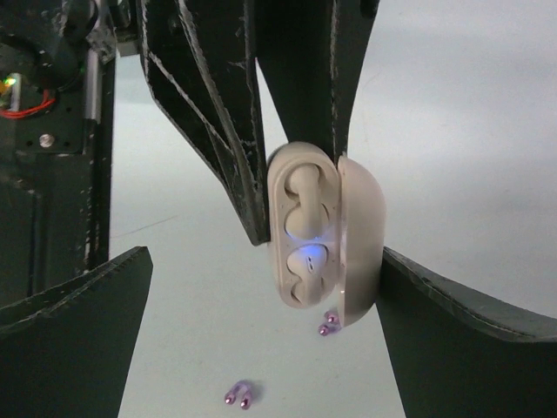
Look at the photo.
Prompt: Identify the one closer to the camera: the surface at (506, 345) or the surface at (383, 205).
Response: surface at (506, 345)

Prompt: Looking at this photo, is the surface at (285, 81) or the surface at (208, 60) farther from where the picture was taken?
Response: surface at (285, 81)

Prompt: what's the real distance the surface at (228, 170) to the surface at (506, 345)
Measure in cm. Digits only.
Response: 10

Prompt: Does the camera see the surface at (228, 170) from a shorter distance than the surface at (439, 307)? True or false?
Response: false

Prompt: Has the surface at (354, 56) got more than 30 cm of space between it and the camera? True or false?
Response: false

Prompt: How far is it from the surface at (354, 56) over to the surface at (383, 205)? Measure in cm. Digits only.
Response: 5

